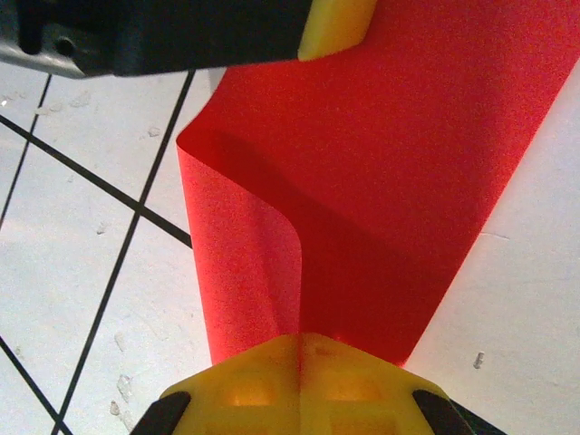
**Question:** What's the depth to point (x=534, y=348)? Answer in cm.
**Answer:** ~7.8 cm.

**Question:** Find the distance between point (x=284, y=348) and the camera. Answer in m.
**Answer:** ~0.081 m.

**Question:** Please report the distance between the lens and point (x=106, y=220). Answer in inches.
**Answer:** ~6.0 in.

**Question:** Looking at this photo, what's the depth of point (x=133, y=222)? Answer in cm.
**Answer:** ~14.3 cm.

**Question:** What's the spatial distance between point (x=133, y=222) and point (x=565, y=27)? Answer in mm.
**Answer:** ~146 mm.

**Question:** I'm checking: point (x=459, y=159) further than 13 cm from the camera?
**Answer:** No.

